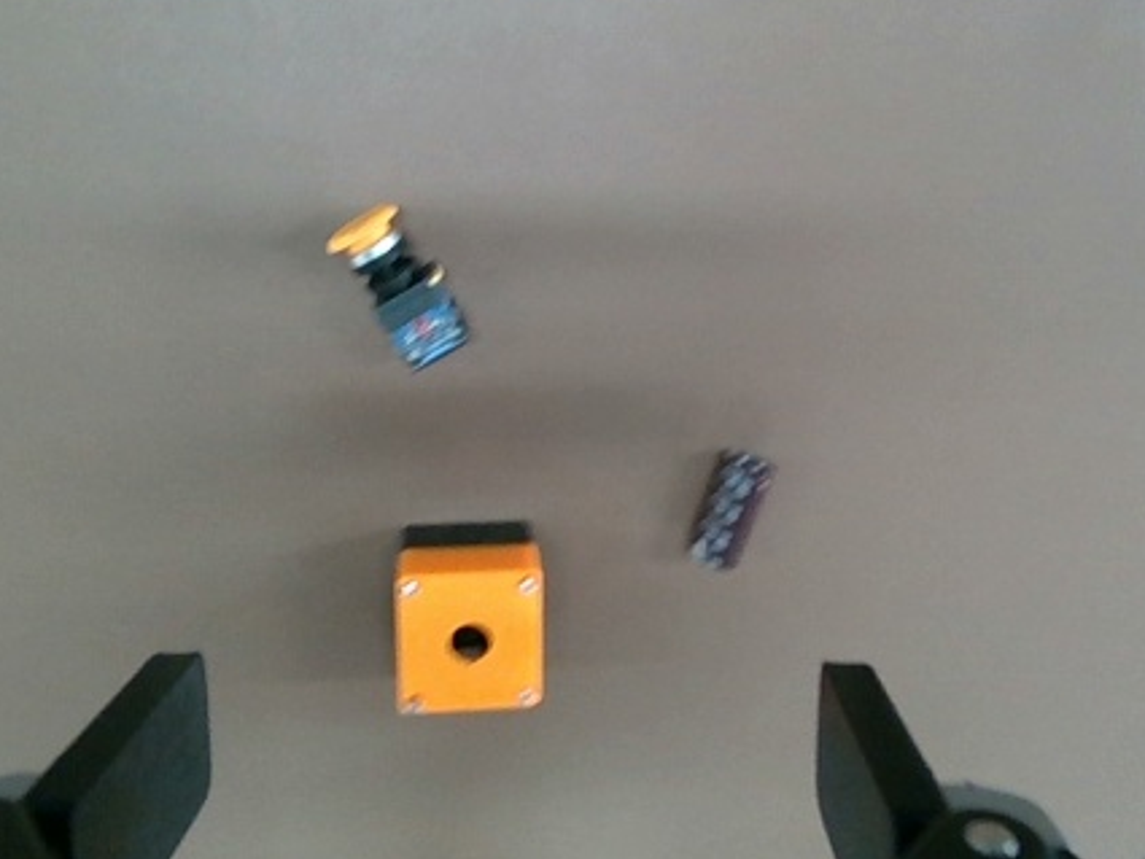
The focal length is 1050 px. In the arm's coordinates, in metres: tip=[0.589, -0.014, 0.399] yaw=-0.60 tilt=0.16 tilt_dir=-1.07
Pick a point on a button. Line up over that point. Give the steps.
Button: pixel (397, 281)
Going straight down, the gripper lands at: (457, 283)
Error right in the image ~ -0.030 m
Error up in the image ~ 0.006 m
Image right, in the arm's axes = (cos(yaw), sin(yaw)) = (cos(-0.60), sin(-0.60)) = (0.825, -0.565)
Image up, in the arm's axes = (-sin(yaw), cos(yaw)) = (0.565, 0.825)
Move = error right * image right + error up * image up = -0.030 * (0.825, -0.565) + 0.006 * (0.565, 0.825) = (-0.021, 0.022) m
Target = tip + move = (0.589, -0.014) + (-0.021, 0.022) = (0.568, 0.008) m
Length of the move = sqrt((-0.021)**2 + 0.022**2) = 0.030 m
Lined up before the move (within 0.02 m)? 0.030 >= 0.02, so no
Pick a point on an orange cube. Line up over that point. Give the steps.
Orange cube: pixel (470, 628)
Going straight down, the gripper lands at: (457, 283)
Error right in the image ~ -0.001 m
Error up in the image ~ -0.175 m
Image right, in the arm's axes = (cos(yaw), sin(yaw)) = (cos(-0.60), sin(-0.60)) = (0.825, -0.565)
Image up, in the arm's axes = (-sin(yaw), cos(yaw)) = (0.565, 0.825)
Move = error right * image right + error up * image up = -0.001 * (0.825, -0.565) + (-0.175) * (0.565, 0.825) = (-0.100, -0.144) m
Target = tip + move = (0.589, -0.014) + (-0.100, -0.144) = (0.489, -0.158) m
Length of the move = sqrt((-0.100)**2 + (-0.144)**2) = 0.175 m
Lined up before the move (within 0.02 m)? 0.175 >= 0.02, so no
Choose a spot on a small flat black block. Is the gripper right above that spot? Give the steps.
Small flat black block: pixel (734, 504)
Going straight down, the gripper lands at: (457, 283)
Error right in the image ~ 0.146 m
Error up in the image ~ -0.125 m
Image right, in the arm's axes = (cos(yaw), sin(yaw)) = (cos(-0.60), sin(-0.60)) = (0.825, -0.565)
Image up, in the arm's axes = (-sin(yaw), cos(yaw)) = (0.565, 0.825)
Move = error right * image right + error up * image up = 0.146 * (0.825, -0.565) + (-0.125) * (0.565, 0.825) = (0.050, -0.186) m
Target = tip + move = (0.589, -0.014) + (0.050, -0.186) = (0.639, -0.200) m
Length of the move = sqrt(0.050**2 + (-0.186)**2) = 0.193 m
Lined up (within 0.02 m)? 0.193 >= 0.02, so no
